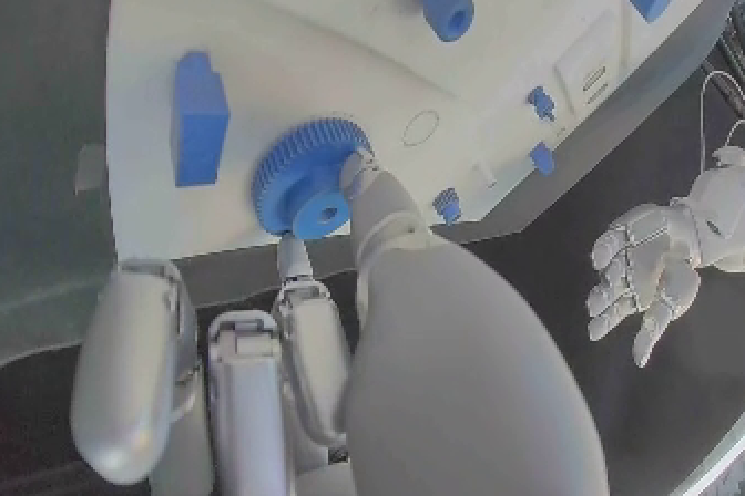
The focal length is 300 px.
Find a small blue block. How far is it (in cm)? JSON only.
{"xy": [200, 107], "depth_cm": 6.0}
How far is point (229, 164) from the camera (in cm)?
11.0
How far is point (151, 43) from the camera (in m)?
0.057
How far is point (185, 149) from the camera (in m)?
0.064
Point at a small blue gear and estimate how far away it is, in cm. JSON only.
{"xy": [298, 182], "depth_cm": 12.1}
